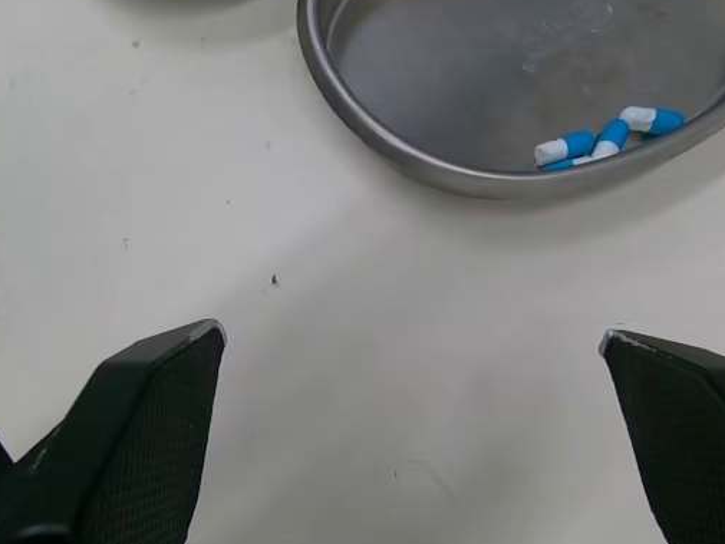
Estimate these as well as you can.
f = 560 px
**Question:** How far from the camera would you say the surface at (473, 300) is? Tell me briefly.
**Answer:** The surface at (473, 300) is at a depth of 16.7 centimeters.

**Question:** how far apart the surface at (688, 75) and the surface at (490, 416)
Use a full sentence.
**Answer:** The Euclidean distance from the surface at (688, 75) to the surface at (490, 416) measures 13.7 centimeters.

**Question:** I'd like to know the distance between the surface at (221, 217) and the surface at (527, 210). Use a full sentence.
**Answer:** The surface at (221, 217) and the surface at (527, 210) sit about 9.6 centimeters from each other.

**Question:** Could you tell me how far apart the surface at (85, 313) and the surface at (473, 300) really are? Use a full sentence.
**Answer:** A straight line from the surface at (85, 313) to the surface at (473, 300) would be 11.6 centimeters long.

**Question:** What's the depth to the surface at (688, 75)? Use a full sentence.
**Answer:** From where the picture was taken, the surface at (688, 75) is about 19.0 centimeters away.

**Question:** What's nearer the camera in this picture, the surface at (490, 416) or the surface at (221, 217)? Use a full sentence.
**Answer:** For the surface at (490, 416) versus the surface at (221, 217), closer to the camera is the surface at (490, 416).

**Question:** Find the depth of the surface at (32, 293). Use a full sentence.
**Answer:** The camera is separated from the surface at (32, 293) by 17.0 centimeters.

